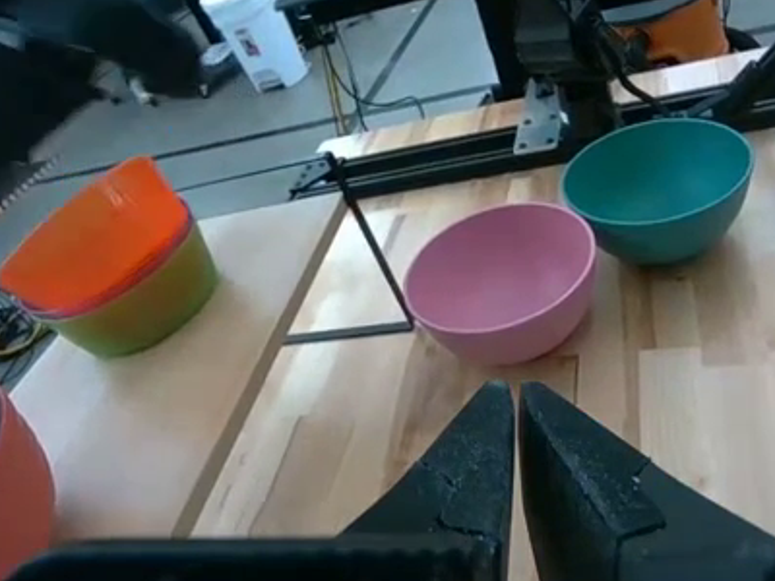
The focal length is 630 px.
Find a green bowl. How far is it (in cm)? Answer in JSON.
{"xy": [142, 303], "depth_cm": 37.6}
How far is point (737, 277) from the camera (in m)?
0.49
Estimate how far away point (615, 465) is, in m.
0.07
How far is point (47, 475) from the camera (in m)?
0.28
